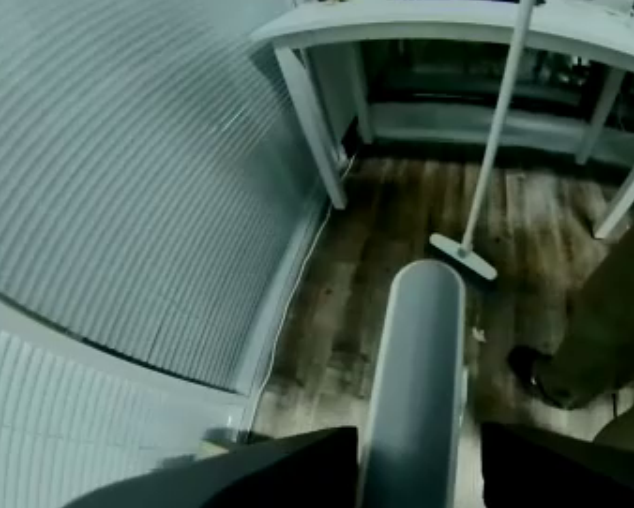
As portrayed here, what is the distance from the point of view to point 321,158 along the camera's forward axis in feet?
3.416

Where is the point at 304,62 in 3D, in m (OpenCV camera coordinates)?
(-0.084, -0.708, 1.012)

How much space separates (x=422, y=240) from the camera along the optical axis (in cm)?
101.3

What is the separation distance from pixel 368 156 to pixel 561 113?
1073 millimetres

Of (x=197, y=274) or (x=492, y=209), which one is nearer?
(x=197, y=274)

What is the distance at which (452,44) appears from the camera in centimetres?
141.9

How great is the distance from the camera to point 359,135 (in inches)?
57.45

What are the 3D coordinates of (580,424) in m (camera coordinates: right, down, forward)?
(0.730, 0.495, 0.479)

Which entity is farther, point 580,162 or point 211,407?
point 580,162

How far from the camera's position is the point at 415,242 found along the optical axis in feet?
3.340

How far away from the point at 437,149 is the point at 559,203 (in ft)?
2.095

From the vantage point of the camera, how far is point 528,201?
0.961 metres

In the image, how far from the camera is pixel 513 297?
777mm

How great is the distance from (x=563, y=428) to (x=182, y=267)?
113.0 centimetres

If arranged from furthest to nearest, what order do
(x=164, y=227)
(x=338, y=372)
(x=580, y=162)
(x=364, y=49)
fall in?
(x=364, y=49)
(x=580, y=162)
(x=338, y=372)
(x=164, y=227)

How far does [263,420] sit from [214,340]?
0.307 metres

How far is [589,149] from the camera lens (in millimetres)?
900

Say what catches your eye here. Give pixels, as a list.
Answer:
- dustpan handle (409, 426)
